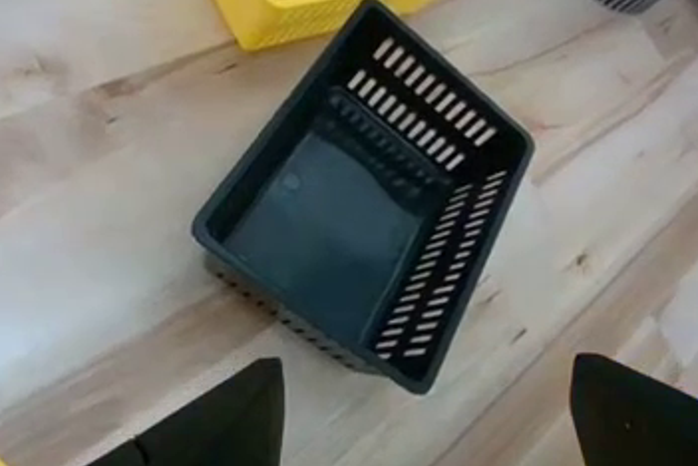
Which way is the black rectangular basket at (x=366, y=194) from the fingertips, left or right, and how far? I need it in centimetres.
left by 1.2 cm
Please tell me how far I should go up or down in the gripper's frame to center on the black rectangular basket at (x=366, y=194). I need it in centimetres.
down by 2.1 cm
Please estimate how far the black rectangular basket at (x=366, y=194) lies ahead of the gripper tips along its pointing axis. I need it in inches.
approximately 9.3 in
